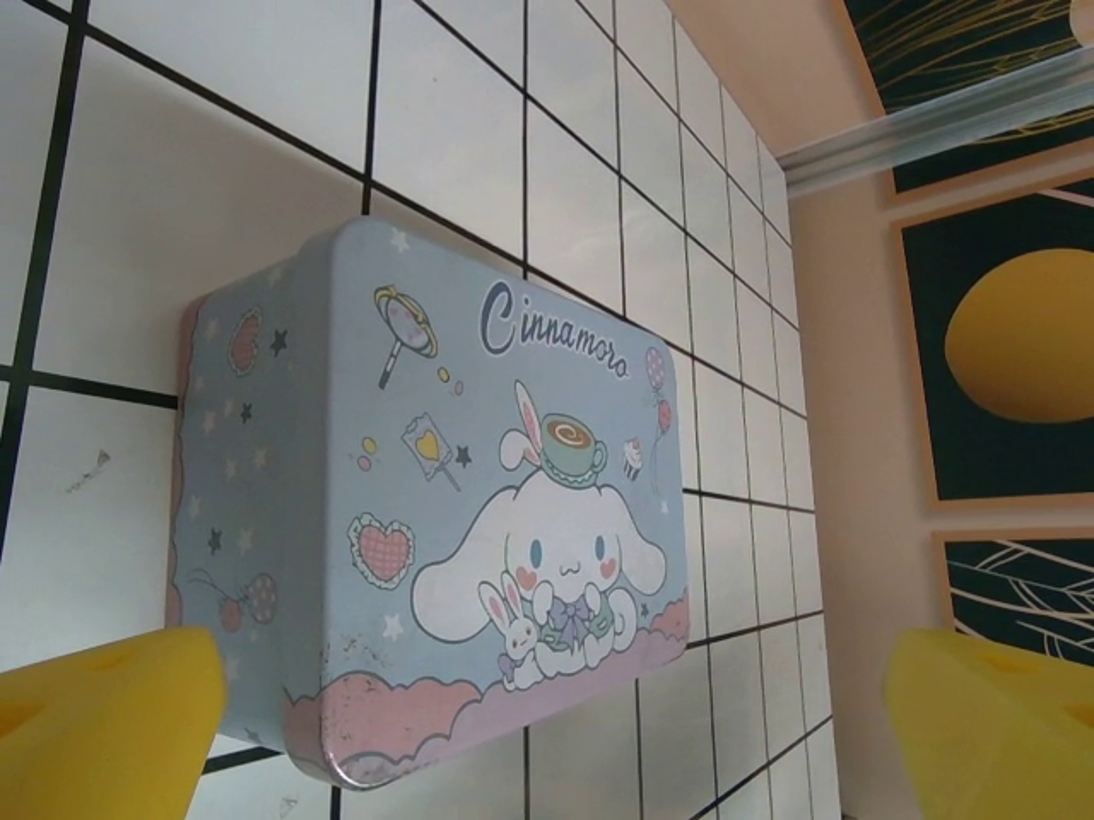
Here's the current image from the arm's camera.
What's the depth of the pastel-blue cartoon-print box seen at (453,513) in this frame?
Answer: 17.1 cm.
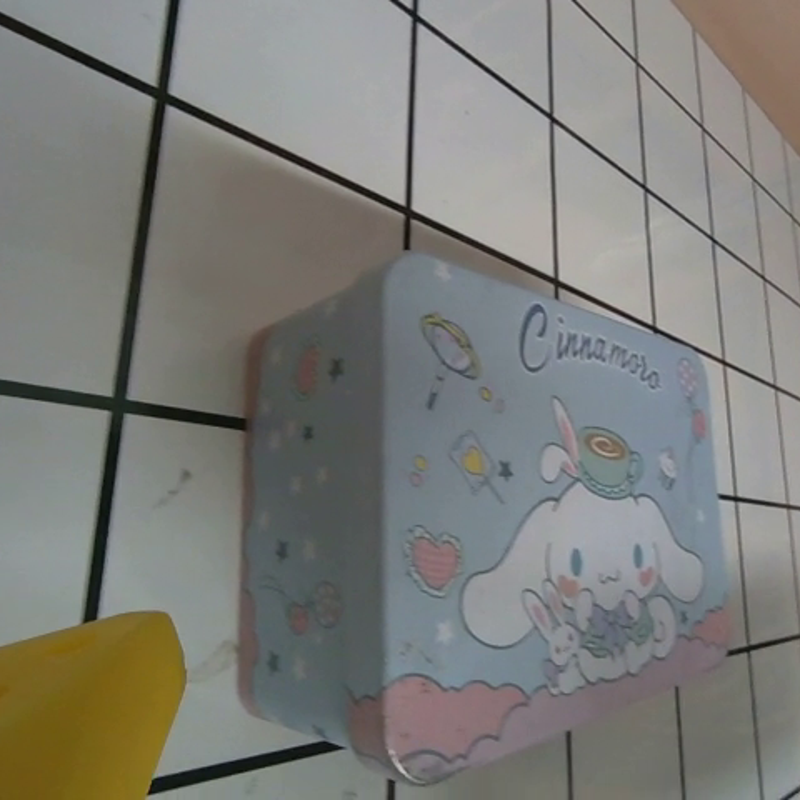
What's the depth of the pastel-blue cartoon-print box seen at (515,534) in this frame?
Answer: 18.1 cm.
